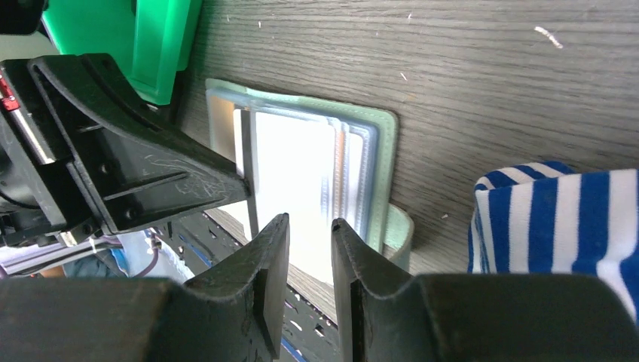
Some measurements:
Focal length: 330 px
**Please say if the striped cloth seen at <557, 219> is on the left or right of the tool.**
Right, judging by the image.

